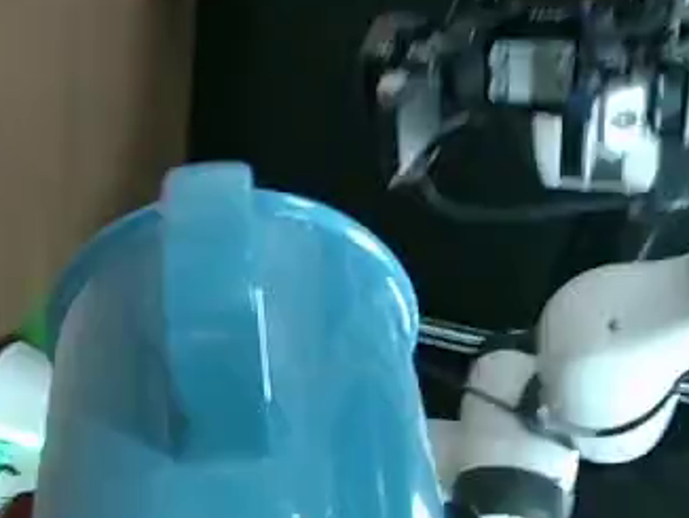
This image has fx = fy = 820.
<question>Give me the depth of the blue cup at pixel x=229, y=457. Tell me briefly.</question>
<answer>The blue cup at pixel x=229, y=457 has a depth from the camera of 4.4 in.</answer>
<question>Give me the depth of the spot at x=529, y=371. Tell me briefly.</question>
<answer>The spot at x=529, y=371 has a depth from the camera of 25.7 in.</answer>
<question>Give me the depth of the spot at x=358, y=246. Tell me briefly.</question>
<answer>The spot at x=358, y=246 has a depth from the camera of 5.9 in.</answer>
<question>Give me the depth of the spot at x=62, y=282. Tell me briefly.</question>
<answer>The spot at x=62, y=282 has a depth from the camera of 6.0 in.</answer>
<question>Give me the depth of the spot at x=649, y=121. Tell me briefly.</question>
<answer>The spot at x=649, y=121 has a depth from the camera of 13.5 in.</answer>
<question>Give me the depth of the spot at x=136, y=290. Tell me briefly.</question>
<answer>The spot at x=136, y=290 has a depth from the camera of 5.3 in.</answer>
